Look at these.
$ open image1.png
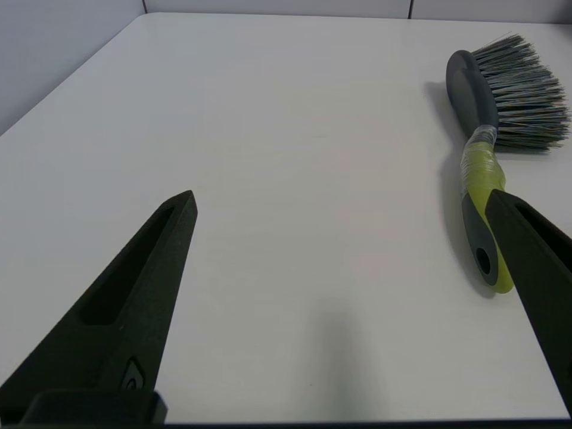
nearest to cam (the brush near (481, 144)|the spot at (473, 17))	the brush near (481, 144)
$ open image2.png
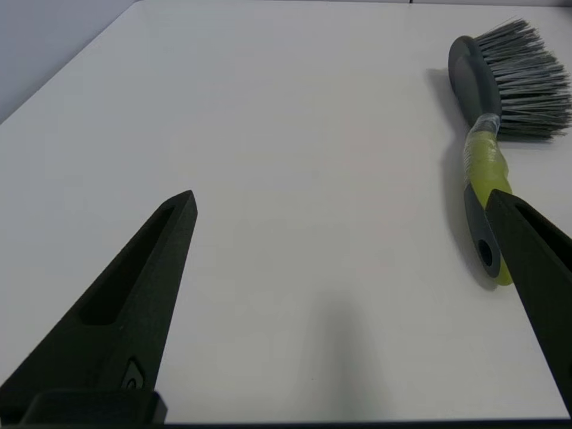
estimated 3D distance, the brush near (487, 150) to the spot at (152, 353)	24 centimeters
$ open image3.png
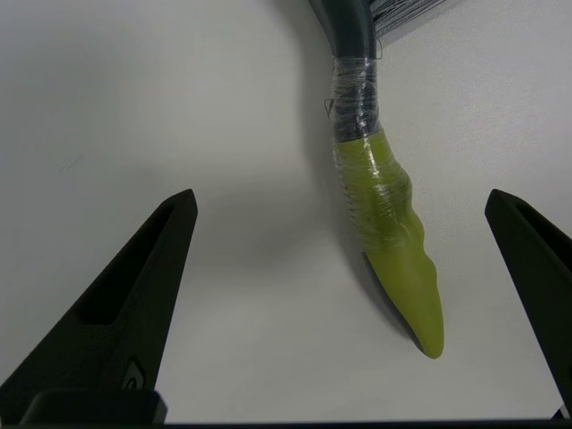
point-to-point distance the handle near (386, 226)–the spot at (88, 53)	15 centimeters
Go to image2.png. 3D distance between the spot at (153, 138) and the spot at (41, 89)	16 centimeters
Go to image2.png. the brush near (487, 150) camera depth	25 centimeters
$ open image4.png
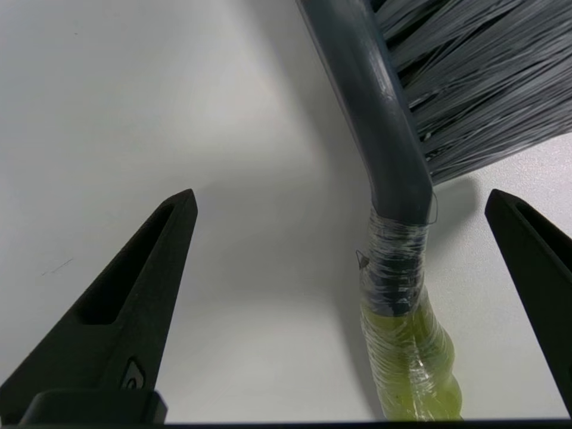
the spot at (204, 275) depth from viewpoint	15 centimeters
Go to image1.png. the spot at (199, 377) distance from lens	18 centimeters
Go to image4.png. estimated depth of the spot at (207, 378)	17 centimeters
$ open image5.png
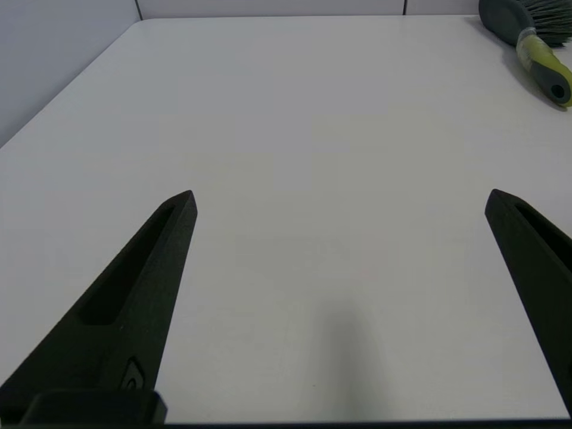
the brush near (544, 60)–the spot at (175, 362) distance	42 centimeters
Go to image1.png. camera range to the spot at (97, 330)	7 centimeters
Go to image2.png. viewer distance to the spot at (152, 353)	9 centimeters
